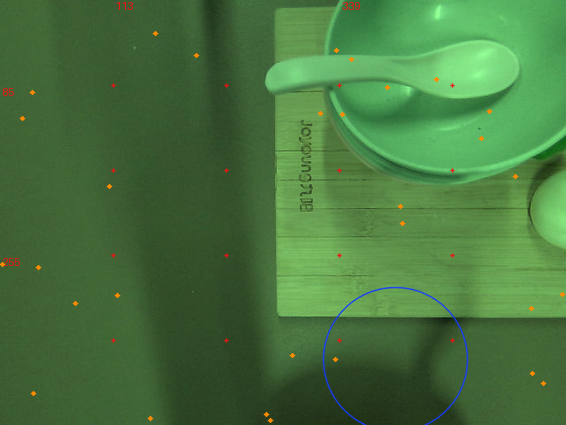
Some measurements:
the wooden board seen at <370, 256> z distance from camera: 32.6 centimeters
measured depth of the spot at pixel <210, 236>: 34.0 centimeters
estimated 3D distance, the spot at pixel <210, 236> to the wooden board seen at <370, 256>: 13.2 centimeters
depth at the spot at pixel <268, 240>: 33.7 centimeters
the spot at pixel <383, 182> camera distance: 32.2 centimeters
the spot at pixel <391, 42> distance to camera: 25.8 centimeters
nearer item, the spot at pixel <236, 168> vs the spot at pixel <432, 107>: the spot at pixel <432, 107>
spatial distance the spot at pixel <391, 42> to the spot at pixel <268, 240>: 17.3 centimeters
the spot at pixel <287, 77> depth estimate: 21.6 centimeters
